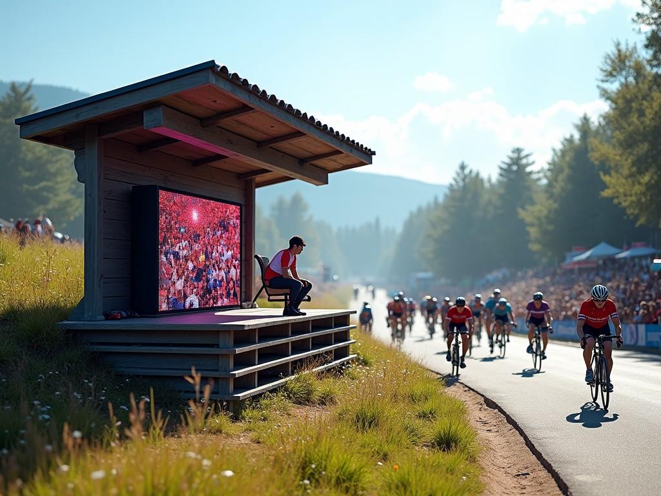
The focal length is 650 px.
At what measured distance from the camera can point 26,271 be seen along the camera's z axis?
1179cm

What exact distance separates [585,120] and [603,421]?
5875 cm

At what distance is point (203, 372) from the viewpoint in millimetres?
8281

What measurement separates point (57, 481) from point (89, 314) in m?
5.90

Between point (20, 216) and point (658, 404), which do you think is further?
point (20, 216)

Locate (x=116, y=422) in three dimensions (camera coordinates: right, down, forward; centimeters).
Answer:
(-204, 166, 617)

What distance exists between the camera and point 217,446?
498 cm

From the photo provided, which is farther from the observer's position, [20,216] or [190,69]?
[20,216]

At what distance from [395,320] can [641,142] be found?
705 inches

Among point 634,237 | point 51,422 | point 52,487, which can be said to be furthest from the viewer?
point 634,237

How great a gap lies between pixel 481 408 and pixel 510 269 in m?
66.4

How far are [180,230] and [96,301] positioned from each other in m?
2.39

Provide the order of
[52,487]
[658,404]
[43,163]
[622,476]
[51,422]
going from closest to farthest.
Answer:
[52,487] → [51,422] → [622,476] → [658,404] → [43,163]

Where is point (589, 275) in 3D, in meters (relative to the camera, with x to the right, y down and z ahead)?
(17.61, 1.86, 44.03)

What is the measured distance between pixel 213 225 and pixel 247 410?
220 inches

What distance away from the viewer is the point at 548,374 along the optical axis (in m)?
16.0

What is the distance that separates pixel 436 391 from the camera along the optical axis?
11.0 m

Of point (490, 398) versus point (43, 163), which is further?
point (43, 163)

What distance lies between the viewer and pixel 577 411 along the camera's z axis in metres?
10.7

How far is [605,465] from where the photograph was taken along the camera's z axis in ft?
23.6

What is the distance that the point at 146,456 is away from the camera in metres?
4.22

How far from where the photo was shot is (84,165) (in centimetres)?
994

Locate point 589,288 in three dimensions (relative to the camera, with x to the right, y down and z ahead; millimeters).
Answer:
(15419, 2406, 38656)
